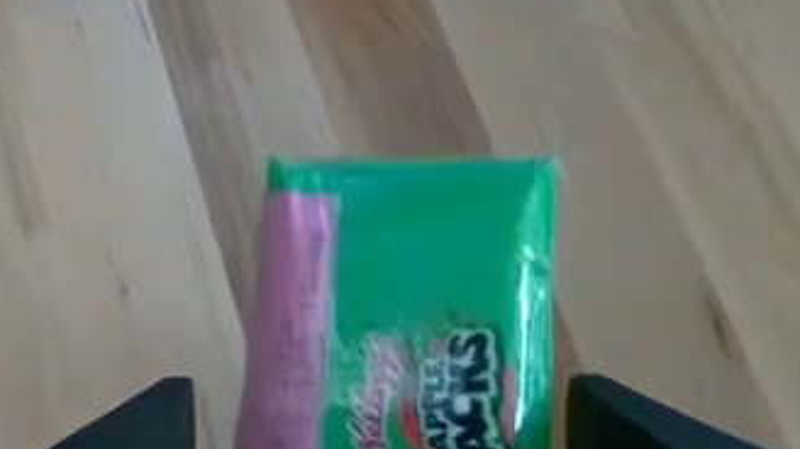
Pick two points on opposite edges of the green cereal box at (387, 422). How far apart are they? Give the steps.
Actual size ≈ 4.0 cm
Opposite edges: (241, 412), (550, 435)
Size in the image = √((550 − 241)² + (435 − 412)²) = 310 px
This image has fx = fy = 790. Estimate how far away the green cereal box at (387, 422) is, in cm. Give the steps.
Distance = focal length × actual size / size in the image = 790 × 4.0 / 310 = 10.2 cm
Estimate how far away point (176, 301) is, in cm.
23.4
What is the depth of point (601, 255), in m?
0.230
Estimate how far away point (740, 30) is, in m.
0.247
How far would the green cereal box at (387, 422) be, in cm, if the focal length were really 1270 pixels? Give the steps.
Distance = focal length × actual size / size in the image = 1270 × 4.0 / 310 = 16.4 cm
